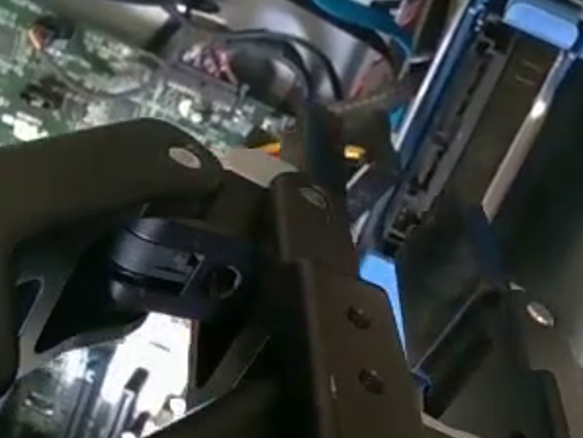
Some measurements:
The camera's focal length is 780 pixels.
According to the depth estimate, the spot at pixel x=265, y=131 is thirty-three centimetres from the camera.
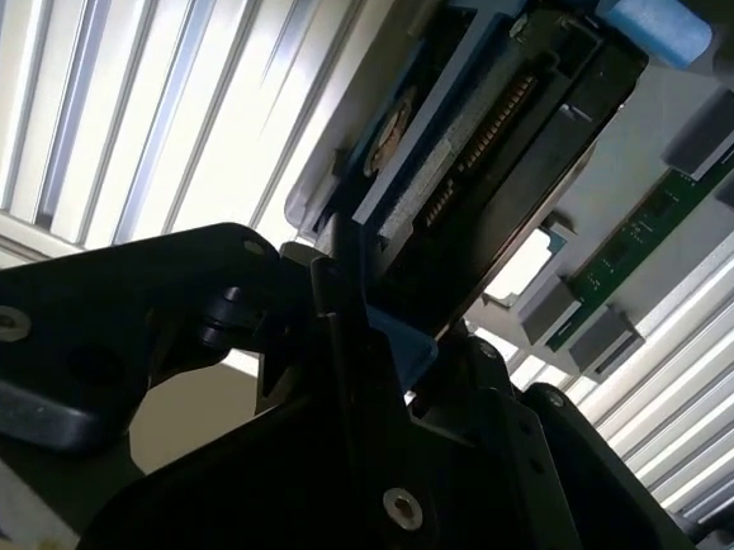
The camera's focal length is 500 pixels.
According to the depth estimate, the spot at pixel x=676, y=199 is twenty-four centimetres from the camera.
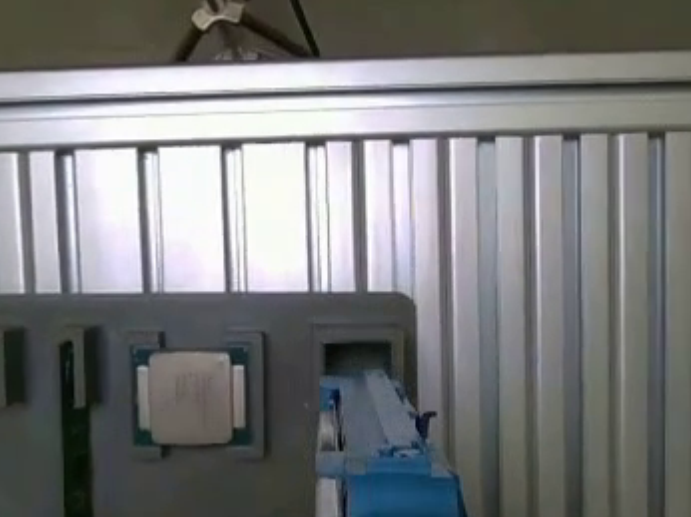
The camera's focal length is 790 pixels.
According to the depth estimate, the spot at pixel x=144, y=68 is thirty-seven centimetres from the camera.
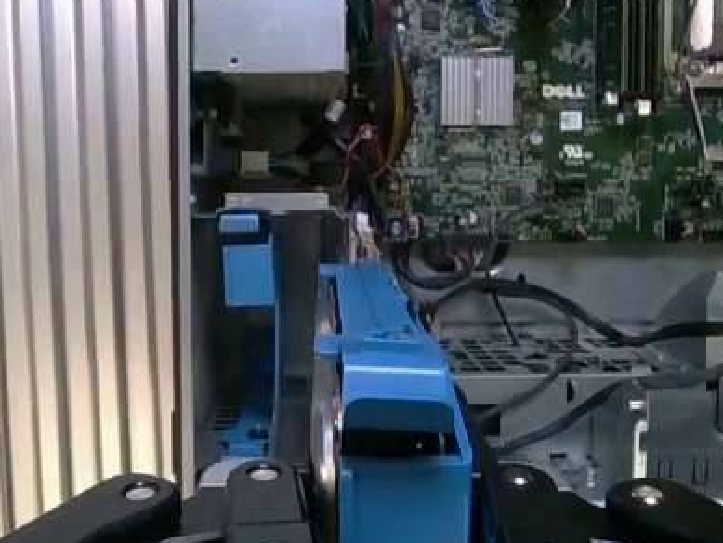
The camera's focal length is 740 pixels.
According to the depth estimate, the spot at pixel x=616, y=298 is forty-nine centimetres from the camera.
